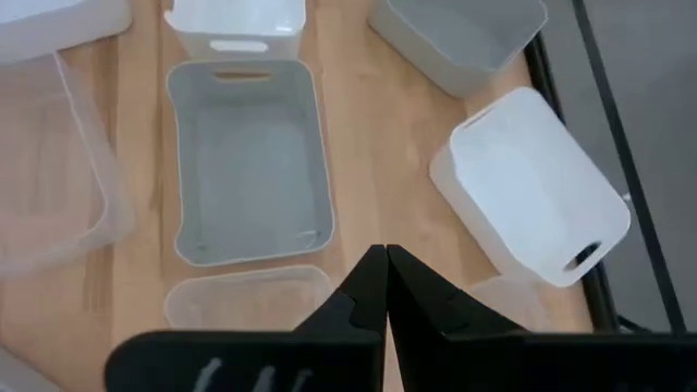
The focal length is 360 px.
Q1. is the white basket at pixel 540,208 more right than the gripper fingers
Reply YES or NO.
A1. YES

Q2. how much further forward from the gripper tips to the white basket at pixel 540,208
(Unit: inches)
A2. 12.4

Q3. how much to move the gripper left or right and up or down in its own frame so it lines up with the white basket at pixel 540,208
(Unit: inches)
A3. 8.9 to the right, 4.4 down

